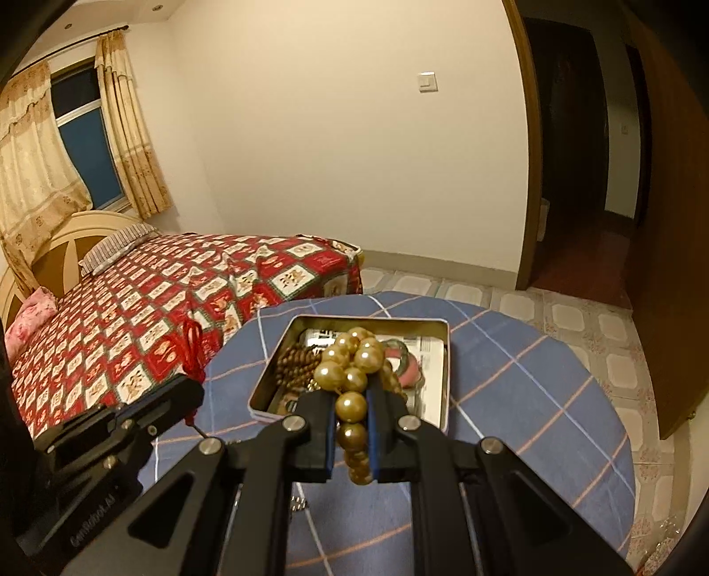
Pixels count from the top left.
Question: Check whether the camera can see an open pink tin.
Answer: No.

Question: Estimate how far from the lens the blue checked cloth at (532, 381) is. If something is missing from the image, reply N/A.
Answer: ~9.7 inches.

